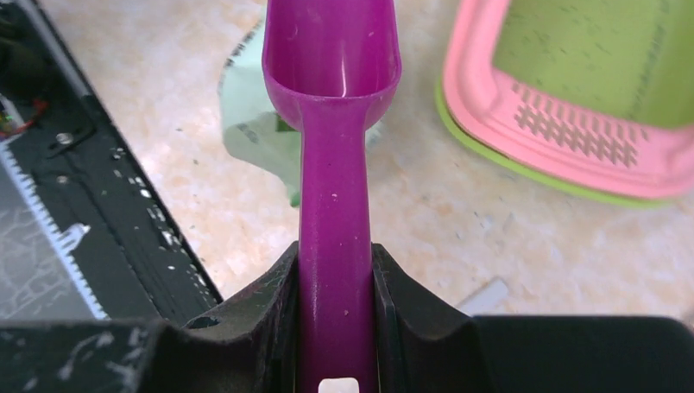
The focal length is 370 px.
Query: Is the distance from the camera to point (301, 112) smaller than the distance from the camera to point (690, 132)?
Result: Yes.
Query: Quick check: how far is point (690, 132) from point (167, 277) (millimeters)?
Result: 570 mm.
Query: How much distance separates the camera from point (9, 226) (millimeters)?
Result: 446 mm.
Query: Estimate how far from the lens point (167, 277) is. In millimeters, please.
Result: 441 mm.
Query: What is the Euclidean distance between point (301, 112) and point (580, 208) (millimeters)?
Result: 429 mm.
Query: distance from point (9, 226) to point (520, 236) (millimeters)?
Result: 611 mm.
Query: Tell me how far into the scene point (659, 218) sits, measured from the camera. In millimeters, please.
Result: 439 mm.
